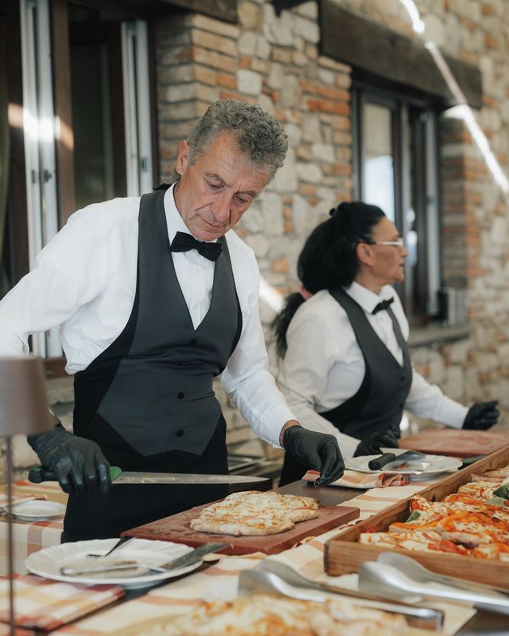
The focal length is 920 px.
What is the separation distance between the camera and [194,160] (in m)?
2.23

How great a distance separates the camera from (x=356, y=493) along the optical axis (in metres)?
2.21

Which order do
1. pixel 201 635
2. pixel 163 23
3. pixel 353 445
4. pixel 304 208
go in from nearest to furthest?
pixel 201 635 < pixel 353 445 < pixel 163 23 < pixel 304 208

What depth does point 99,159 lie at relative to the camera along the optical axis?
4.84 metres

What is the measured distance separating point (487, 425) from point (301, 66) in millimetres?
2459

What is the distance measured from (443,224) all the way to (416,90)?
1.14m

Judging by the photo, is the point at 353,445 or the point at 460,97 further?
the point at 460,97

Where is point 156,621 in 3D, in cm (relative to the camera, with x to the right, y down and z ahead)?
(-13, 41, 124)

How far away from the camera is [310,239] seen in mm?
3427

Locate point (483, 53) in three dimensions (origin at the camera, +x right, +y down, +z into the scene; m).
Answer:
(1.85, -2.14, 7.46)

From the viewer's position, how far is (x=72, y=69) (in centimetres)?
469

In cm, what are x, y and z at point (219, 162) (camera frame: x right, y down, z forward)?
(-8, -37, 217)

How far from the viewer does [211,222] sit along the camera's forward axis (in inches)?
88.3

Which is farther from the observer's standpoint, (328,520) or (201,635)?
(328,520)

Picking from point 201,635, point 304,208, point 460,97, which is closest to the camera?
point 201,635

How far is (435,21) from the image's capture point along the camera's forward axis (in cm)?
663

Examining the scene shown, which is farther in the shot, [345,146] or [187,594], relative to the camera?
[345,146]

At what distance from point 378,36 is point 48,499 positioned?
4.05 m

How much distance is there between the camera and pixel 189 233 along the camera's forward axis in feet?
7.62

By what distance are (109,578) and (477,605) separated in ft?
1.84

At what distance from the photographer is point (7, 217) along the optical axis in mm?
3830

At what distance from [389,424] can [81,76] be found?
8.27 ft

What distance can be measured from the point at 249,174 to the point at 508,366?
6223mm
